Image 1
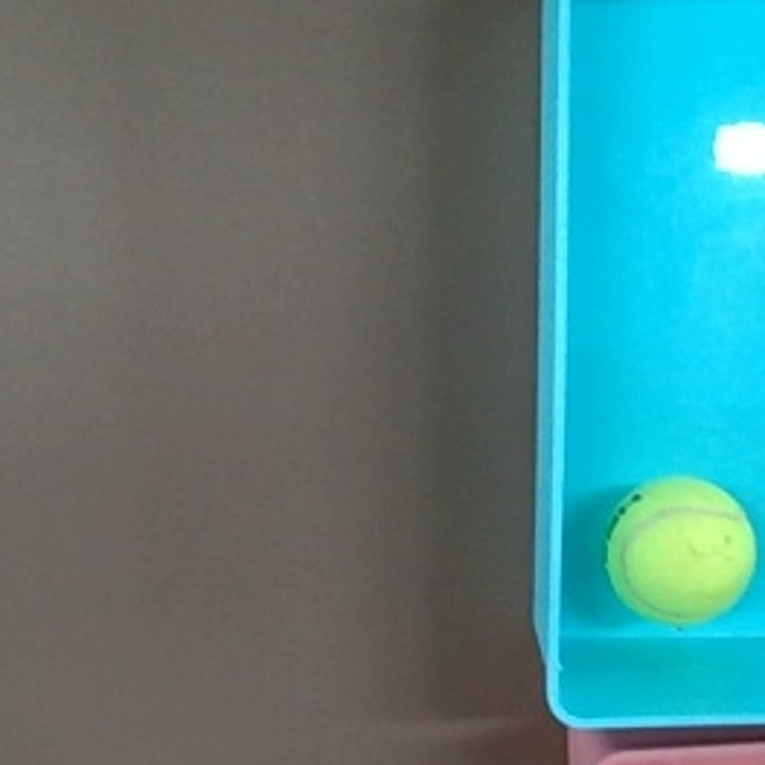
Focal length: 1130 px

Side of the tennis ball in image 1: right.
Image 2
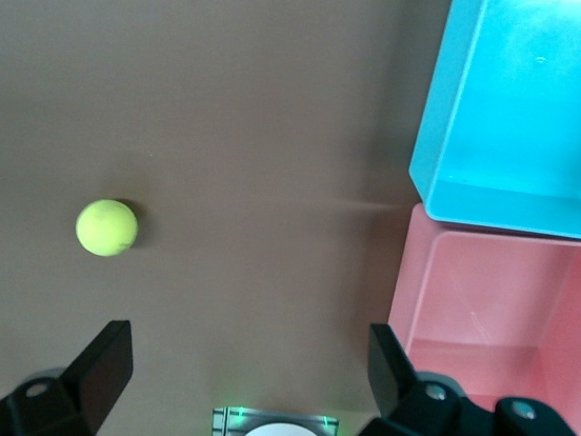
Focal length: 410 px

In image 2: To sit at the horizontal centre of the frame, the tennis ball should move right.
